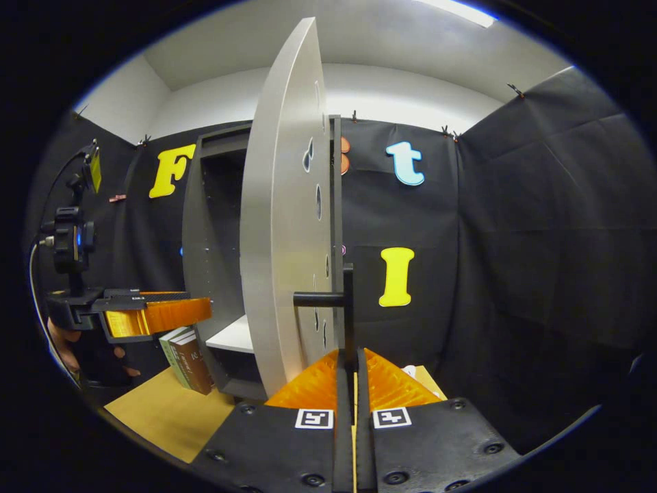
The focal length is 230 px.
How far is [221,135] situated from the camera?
0.461 meters

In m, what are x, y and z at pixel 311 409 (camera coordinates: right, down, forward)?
(-0.009, 0.079, 0.069)

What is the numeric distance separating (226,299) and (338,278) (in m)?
0.359

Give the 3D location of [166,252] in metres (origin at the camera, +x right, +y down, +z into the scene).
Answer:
(-0.797, 0.025, 0.857)

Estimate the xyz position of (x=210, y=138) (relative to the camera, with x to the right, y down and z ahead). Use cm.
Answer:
(-32.7, -33.0, 46.3)

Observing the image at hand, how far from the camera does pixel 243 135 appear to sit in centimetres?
45.4

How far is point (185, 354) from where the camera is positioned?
0.490m

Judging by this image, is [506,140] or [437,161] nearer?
[506,140]

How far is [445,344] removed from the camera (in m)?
0.961

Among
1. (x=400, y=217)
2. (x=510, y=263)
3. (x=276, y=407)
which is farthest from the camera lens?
(x=400, y=217)

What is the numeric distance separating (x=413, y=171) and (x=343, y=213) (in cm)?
42.1

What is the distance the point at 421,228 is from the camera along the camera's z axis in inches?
36.83

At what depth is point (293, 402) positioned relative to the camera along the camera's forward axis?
0.075 meters

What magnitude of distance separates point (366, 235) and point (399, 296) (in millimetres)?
352

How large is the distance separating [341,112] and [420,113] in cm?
49.5

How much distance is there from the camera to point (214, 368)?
1.452ft

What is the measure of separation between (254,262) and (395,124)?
47.34 inches

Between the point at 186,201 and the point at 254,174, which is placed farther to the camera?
the point at 186,201

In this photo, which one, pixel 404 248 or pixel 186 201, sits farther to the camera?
pixel 404 248

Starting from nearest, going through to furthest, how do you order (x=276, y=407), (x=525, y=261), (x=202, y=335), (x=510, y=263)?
(x=276, y=407) → (x=202, y=335) → (x=525, y=261) → (x=510, y=263)

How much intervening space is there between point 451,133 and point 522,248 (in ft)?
2.855

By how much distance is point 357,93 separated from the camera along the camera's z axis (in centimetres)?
109.0

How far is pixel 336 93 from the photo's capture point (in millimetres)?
1098
